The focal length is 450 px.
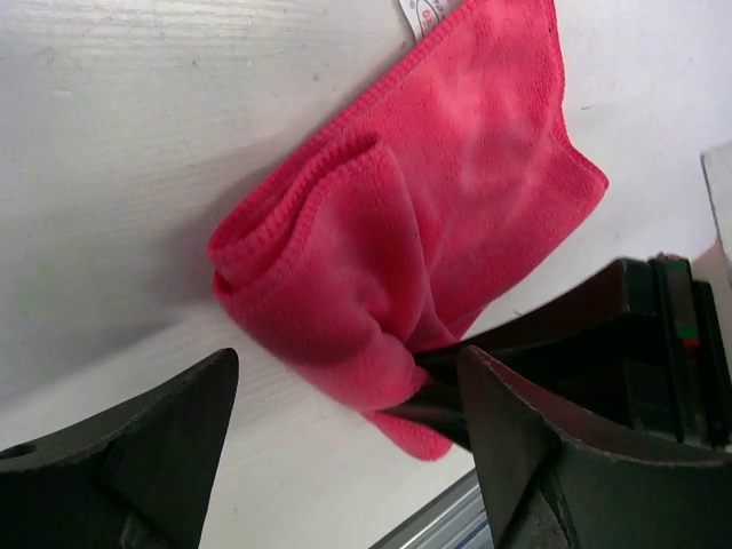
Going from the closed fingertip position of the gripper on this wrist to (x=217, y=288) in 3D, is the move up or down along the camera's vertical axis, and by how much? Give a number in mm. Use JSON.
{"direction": "up", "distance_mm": 21}

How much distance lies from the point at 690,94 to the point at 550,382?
36.0cm

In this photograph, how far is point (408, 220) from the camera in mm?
174

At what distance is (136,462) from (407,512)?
285 mm

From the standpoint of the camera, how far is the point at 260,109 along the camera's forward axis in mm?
156

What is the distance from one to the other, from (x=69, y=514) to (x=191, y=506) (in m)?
0.048

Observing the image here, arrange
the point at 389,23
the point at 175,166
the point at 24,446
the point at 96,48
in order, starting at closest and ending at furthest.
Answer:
the point at 24,446 < the point at 96,48 < the point at 175,166 < the point at 389,23

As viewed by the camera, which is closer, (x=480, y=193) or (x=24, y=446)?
(x=24, y=446)

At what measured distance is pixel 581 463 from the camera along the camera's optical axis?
0.214 ft

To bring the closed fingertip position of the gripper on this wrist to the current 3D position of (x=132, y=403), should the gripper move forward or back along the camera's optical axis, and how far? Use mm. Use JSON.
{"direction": "back", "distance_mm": 52}

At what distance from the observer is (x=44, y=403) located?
0.145 m

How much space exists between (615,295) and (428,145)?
9.8cm

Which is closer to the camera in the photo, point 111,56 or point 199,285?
point 111,56

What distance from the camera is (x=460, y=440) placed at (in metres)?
0.197

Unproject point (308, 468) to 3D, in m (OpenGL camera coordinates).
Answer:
(-0.035, -0.101, -0.237)

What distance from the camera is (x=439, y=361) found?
0.186 meters

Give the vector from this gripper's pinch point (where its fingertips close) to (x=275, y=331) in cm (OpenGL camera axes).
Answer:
(-2.5, 0.7, -0.2)

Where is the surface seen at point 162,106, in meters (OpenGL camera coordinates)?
(-0.065, 0.053, -0.137)

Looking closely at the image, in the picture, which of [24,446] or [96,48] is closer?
[24,446]

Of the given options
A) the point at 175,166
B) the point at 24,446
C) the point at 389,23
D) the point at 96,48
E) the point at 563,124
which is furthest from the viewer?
the point at 563,124

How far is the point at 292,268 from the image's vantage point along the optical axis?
0.141m

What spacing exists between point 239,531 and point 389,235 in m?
0.168

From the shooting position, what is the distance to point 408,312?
193 millimetres

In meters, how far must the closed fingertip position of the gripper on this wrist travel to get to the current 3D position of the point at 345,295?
0.022

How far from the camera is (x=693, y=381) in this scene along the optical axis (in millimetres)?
124

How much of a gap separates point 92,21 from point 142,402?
4.04 inches

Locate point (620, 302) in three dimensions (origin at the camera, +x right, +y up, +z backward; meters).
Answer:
(0.074, -0.007, -0.133)
